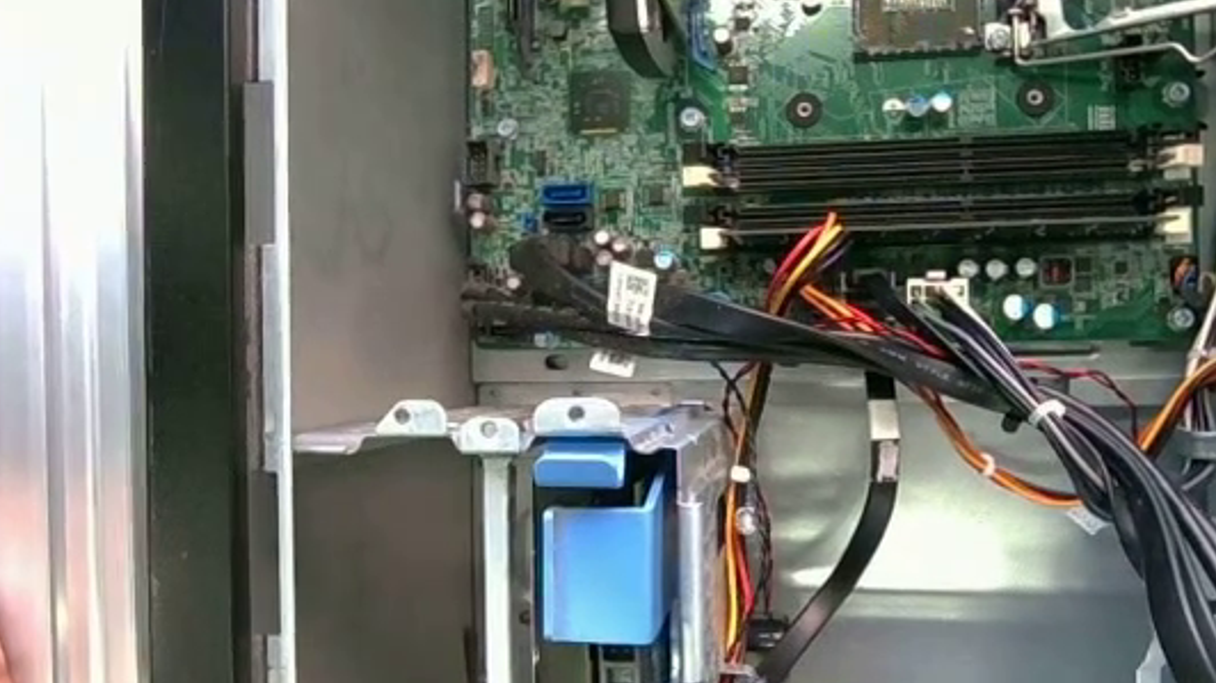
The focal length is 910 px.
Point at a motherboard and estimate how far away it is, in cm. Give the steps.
Location: (750, 3)
Endpoints: (472, 67), (1194, 67)
Apparent size = 1194 − 472 = 722 px
True size ≈ 24.1 cm
Distance = focal length × true size / apparent size = 910 × 24.1 / 722 = 30.4 cm
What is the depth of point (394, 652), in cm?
26.7
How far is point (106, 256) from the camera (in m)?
0.370
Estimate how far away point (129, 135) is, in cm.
36.8
